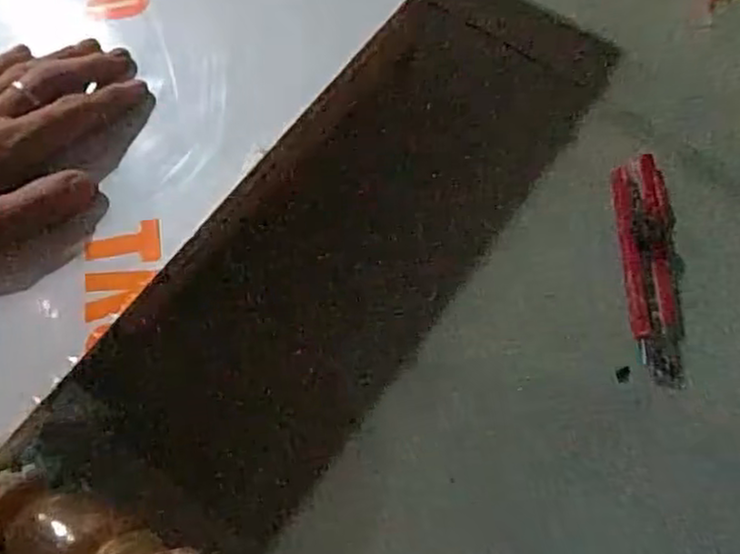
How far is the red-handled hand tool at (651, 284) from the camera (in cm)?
45.3
